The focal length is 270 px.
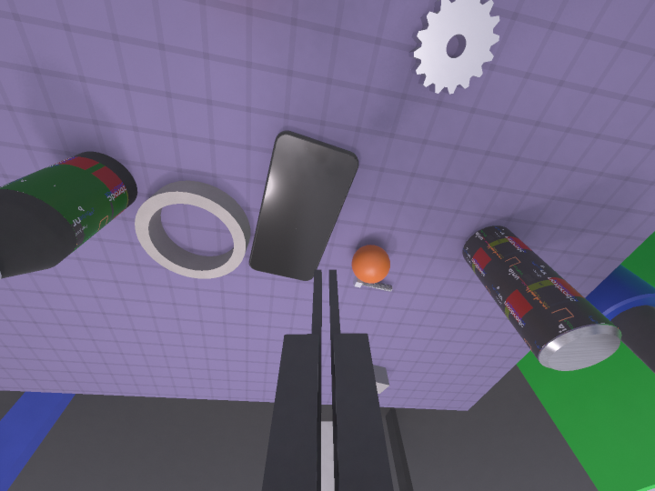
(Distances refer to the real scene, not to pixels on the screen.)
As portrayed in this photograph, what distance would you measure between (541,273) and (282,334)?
30.4cm

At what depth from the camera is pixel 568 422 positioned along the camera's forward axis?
541 millimetres

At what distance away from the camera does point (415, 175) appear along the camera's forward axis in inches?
9.76

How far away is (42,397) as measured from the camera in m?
1.46

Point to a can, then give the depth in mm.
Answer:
(539, 302), 202 mm

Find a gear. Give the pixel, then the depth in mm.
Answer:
(469, 39), 180 mm

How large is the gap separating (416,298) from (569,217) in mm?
183

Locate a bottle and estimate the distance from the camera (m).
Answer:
[60,210], 0.173 m

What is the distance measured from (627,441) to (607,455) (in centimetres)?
4.9

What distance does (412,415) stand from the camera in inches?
81.25

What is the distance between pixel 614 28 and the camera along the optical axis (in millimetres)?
189

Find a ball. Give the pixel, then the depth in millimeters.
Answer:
(370, 264), 262 millimeters

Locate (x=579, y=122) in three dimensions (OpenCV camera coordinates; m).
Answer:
(0.213, -0.104, 0.226)

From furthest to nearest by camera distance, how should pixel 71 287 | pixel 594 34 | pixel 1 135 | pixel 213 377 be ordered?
pixel 213 377 → pixel 71 287 → pixel 1 135 → pixel 594 34

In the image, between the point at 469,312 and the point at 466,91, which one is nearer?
the point at 466,91

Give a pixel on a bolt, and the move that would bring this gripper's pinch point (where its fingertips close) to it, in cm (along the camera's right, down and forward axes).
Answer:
(377,285), offset (6.0, 3.0, 15.7)

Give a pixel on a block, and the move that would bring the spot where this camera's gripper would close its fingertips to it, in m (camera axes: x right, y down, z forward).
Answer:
[380,378], offset (0.084, 0.190, 0.258)

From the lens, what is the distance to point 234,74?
0.20 metres

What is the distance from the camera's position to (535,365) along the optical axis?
2.050 feet

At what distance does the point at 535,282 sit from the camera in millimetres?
213

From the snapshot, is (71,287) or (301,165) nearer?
(301,165)

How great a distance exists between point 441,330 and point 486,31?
0.34 m

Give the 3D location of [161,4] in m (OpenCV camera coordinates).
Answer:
(-0.108, -0.157, 0.173)
